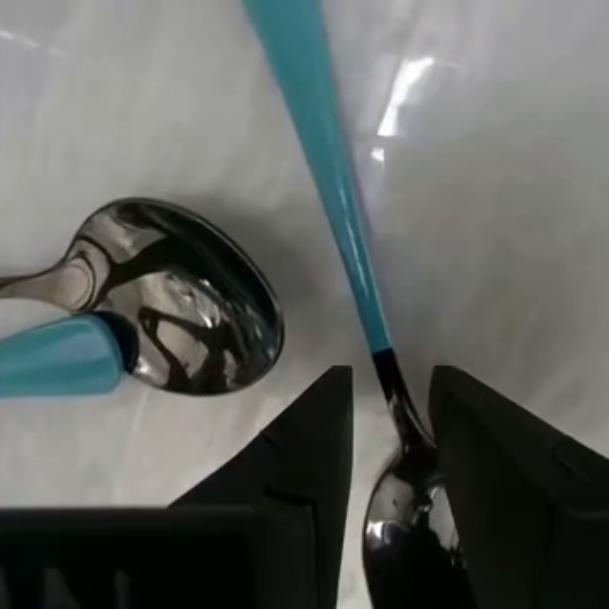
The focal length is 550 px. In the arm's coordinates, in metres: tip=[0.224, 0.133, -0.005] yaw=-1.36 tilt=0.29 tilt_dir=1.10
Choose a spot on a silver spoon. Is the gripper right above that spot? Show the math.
Silver spoon: pixel (181, 313)
Going straight down, the gripper lands at: (407, 396)
Error right in the image ≈ -0.040 m
Error up in the image ≈ 0.017 m
Image right, in the arm's axes = (cos(yaw), sin(yaw)) = (cos(-1.36), sin(-1.36)) = (0.209, -0.978)
Image up, in the arm's axes = (-sin(yaw), cos(yaw)) = (0.978, 0.209)
Move = error right × image right + error up × image up = -0.040 × (0.209, -0.978) + 0.017 × (0.978, 0.209) = (0.008, 0.043) m
Goal = tip + move = (0.224, 0.133) + (0.008, 0.043) = (0.232, 0.176) m
Length of the move = √(0.008² + 0.043²) = 0.044 m
Lined up (within 0.02 m)? 0.044 ≥ 0.02, so no
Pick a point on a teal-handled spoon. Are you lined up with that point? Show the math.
Teal-handled spoon: pixel (322, 170)
Going straight down, the gripper lands at: (407, 396)
Error right in the image ≈ -0.014 m
Error up in the image ≈ 0.043 m
Image right, in the arm's axes = (cos(yaw), sin(yaw)) = (cos(-1.36), sin(-1.36)) = (0.209, -0.978)
Image up, in the arm's axes = (-sin(yaw), cos(yaw)) = (0.978, 0.209)
Move = error right × image right + error up × image up = -0.014 × (0.209, -0.978) + 0.043 × (0.978, 0.209) = (0.039, 0.023) m
Goal = tip + move = (0.224, 0.133) + (0.039, 0.023) = (0.263, 0.156) m
Length of the move = √(0.039² + 0.023²) = 0.045 m
Lined up (within 0.02 m)? 0.045 ≥ 0.02, so no
